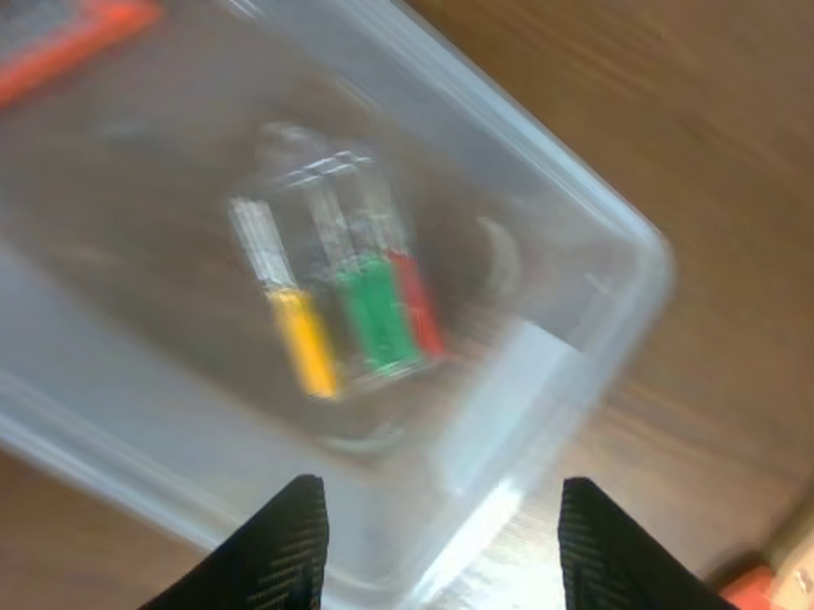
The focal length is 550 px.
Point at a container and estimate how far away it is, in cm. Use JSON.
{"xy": [92, 344], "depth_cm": 27.1}
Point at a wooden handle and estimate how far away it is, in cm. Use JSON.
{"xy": [808, 570], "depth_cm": 33.6}
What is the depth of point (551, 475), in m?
0.318
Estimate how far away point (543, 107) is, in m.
0.291
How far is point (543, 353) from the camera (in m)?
0.308
